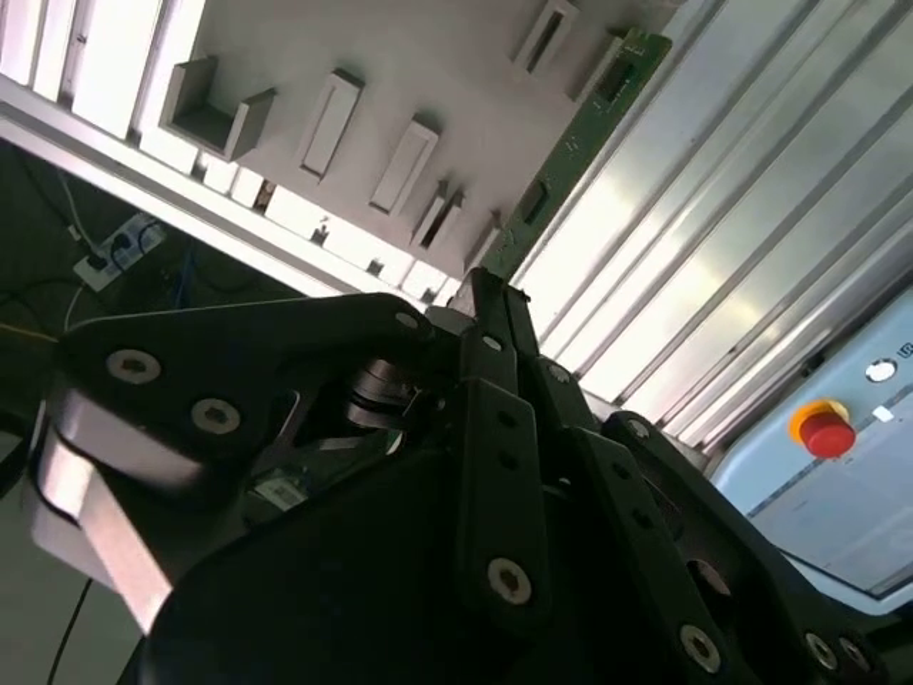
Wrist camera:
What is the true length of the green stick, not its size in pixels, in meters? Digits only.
0.080

